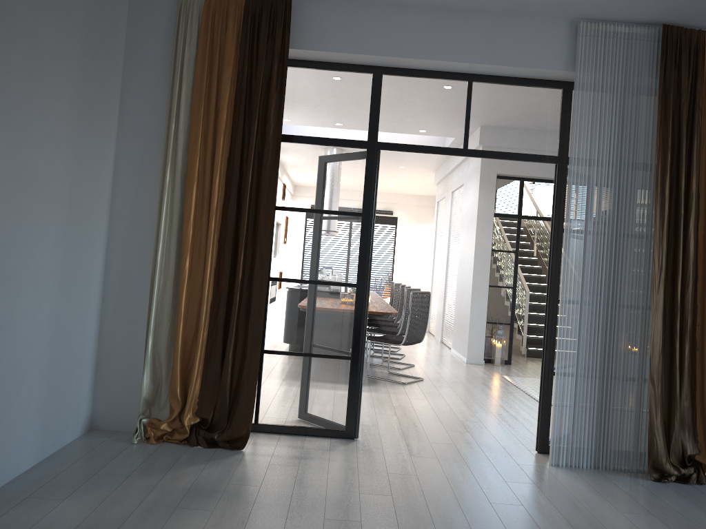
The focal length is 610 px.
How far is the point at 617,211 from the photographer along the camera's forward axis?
4.20m

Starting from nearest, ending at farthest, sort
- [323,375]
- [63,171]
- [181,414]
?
[63,171] → [181,414] → [323,375]

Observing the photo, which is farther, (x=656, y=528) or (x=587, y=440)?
(x=587, y=440)

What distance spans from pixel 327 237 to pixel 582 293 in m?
1.80

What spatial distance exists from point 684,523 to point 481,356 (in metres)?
5.30

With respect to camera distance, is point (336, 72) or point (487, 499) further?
point (336, 72)

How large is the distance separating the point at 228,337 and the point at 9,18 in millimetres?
2163

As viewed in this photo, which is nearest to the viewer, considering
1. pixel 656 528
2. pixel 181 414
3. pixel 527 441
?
pixel 656 528

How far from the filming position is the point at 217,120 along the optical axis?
4155 millimetres

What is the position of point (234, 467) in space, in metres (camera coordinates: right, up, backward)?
(-0.70, -1.29, -3.60)

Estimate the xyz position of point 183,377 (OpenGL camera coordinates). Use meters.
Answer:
(-1.12, -0.85, -4.04)

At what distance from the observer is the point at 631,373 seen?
13.6ft

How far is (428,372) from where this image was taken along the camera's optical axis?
7.50 m

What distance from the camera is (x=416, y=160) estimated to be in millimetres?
11723

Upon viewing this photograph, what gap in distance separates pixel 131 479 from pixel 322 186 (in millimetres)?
2261

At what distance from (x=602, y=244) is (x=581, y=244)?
14 centimetres

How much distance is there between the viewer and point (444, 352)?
9578mm

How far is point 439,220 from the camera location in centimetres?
1233

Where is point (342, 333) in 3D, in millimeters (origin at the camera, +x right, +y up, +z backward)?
(-77, -614, -4398)

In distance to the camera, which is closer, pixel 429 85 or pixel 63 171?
pixel 63 171

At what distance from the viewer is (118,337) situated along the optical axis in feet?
13.6

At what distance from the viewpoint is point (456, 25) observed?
4.25 metres

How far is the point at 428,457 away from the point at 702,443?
5.94 feet
